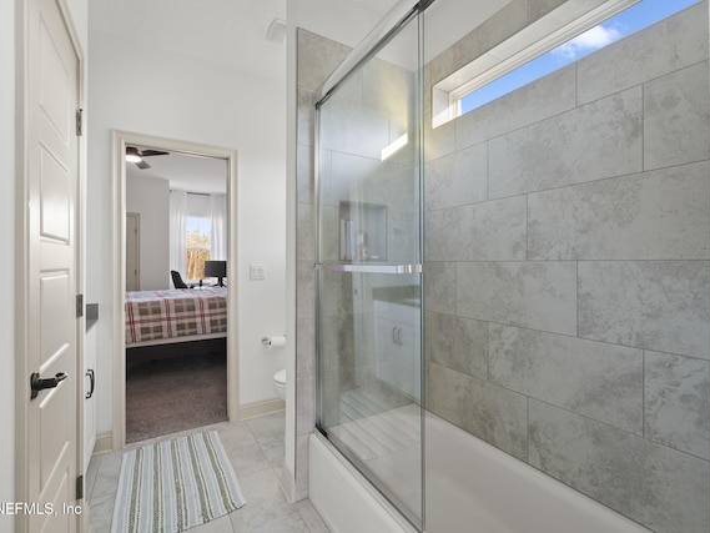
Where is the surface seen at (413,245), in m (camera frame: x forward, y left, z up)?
(1.20, -0.21, 0.08)

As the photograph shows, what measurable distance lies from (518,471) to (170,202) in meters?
7.51

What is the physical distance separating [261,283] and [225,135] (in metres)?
1.26

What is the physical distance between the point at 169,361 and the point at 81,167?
131 inches

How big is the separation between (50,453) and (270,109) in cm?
270

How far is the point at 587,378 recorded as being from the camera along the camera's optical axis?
136 cm

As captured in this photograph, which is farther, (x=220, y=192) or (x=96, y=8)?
(x=220, y=192)

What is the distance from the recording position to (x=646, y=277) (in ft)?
3.94

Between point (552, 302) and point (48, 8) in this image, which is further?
point (552, 302)

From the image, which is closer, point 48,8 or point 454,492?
point 48,8

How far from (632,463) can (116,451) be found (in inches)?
112

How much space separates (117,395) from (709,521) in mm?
3023

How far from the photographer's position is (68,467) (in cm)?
127

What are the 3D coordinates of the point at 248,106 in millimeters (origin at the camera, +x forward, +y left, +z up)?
(2759, 906, 1356)

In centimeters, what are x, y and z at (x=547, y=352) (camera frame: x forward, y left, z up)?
(150, -86, -39)

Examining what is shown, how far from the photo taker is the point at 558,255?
1469mm

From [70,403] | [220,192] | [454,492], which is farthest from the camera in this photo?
[220,192]

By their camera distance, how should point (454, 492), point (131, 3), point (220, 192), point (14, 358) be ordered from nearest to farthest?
point (14, 358) → point (454, 492) → point (131, 3) → point (220, 192)

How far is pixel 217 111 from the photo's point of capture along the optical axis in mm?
2633

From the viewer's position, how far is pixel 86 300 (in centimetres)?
217

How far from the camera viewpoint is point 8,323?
0.75 meters

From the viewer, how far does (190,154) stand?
8.55 ft

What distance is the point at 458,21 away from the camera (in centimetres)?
187
